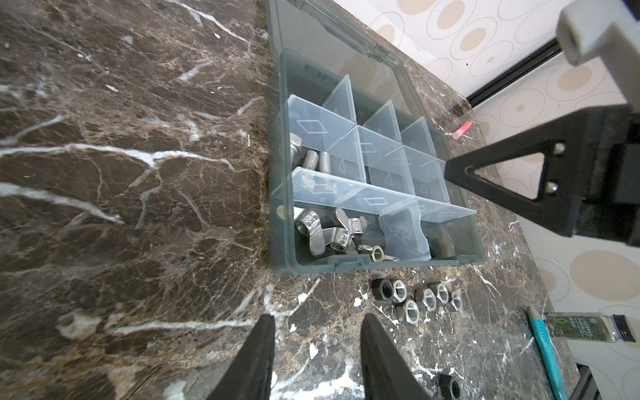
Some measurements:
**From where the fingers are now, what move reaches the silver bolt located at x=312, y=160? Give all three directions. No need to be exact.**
0 centimeters left, 2 centimeters up, 16 centimeters forward

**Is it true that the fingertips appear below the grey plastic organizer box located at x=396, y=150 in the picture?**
yes

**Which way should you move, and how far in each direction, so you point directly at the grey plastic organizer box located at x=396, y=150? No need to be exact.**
10 centimeters right, 2 centimeters up

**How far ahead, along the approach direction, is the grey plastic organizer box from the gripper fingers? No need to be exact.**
20 centimeters

